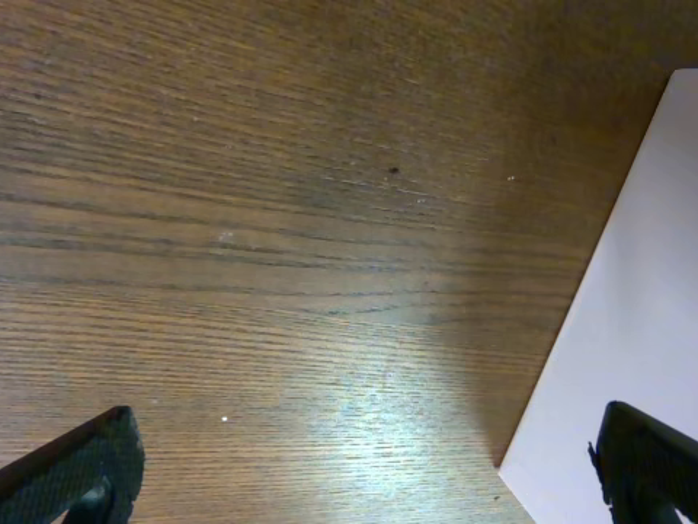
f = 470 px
what depth is point (160, 411) at
A: 2.0 centimeters
B: 15.9 centimeters
C: 7.9 centimeters
D: 3.9 centimeters
B
Work out how far point (537, 355) is from point (182, 262).
A: 92.1 centimeters
B: 27.6 centimeters
C: 50.4 centimeters
D: 15.1 centimeters
D
Is point (182, 262) at a shallower depth than point (564, 281)?
A: Yes
B: No
A
need distance point (461, 58) to point (160, 411)
A: 15.0 centimeters
B: 29.0 centimeters
C: 7.8 centimeters
A
Tell me the distance from the viewpoint to point (537, 355).
A: 4.3 centimeters
B: 9.3 centimeters
C: 20.3 centimeters
D: 44.4 centimeters
C
Which sits further from the lens, point (569, 373) or point (461, 58)?
A: point (461, 58)
B: point (569, 373)
B
Point (569, 373) from point (564, 281), distance?
A: 1.9 centimeters
B: 3.8 centimeters
B
What is the distance between the camera and point (74, 315)?
A: 7.4 centimeters
B: 14.0 centimeters
C: 26.4 centimeters
B
